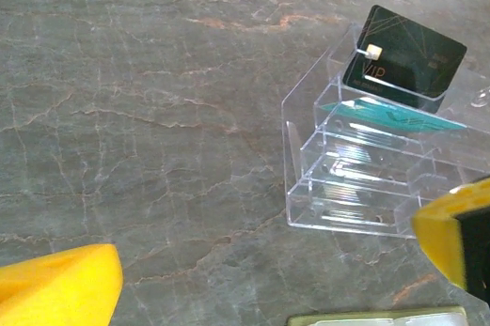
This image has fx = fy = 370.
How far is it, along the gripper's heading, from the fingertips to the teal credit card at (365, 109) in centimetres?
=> 15.2 centimetres or so.
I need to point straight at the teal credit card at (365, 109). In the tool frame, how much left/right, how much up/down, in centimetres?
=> The gripper should go 4.2 centimetres to the right and 2.3 centimetres down.
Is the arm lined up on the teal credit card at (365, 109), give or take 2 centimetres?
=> No
